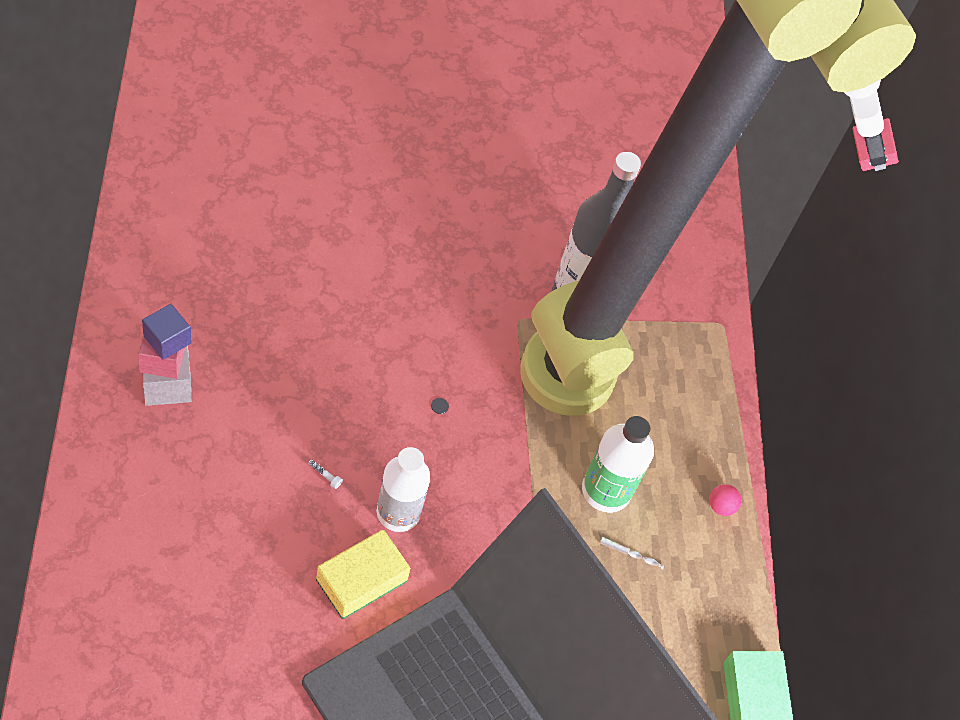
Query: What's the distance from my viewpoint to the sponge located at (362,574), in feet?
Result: about 5.7 ft
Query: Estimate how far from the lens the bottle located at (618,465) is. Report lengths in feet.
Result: about 5.8 ft
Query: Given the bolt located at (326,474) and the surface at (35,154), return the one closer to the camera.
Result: the bolt located at (326,474)
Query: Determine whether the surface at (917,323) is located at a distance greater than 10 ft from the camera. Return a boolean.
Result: false
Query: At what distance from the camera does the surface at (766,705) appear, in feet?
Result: about 5.7 ft
